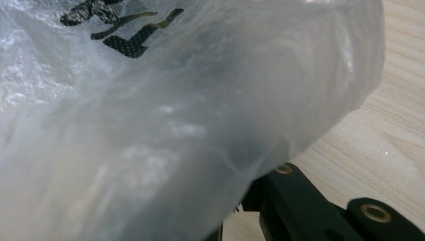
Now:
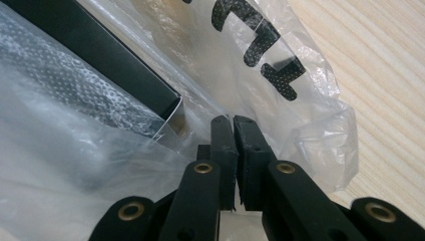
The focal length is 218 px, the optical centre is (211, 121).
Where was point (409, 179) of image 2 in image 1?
out of view
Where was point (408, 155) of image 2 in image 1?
out of view
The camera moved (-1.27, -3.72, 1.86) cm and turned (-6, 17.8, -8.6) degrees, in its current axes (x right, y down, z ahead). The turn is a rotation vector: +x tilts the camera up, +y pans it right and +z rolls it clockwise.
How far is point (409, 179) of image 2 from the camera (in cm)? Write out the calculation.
Match in image 1: out of view, so can't triangulate
Depth by eye ≈ 13.5 cm
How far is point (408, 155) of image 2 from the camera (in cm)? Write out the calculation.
Match in image 1: out of view, so can't triangulate
Depth by eye ≈ 13.8 cm
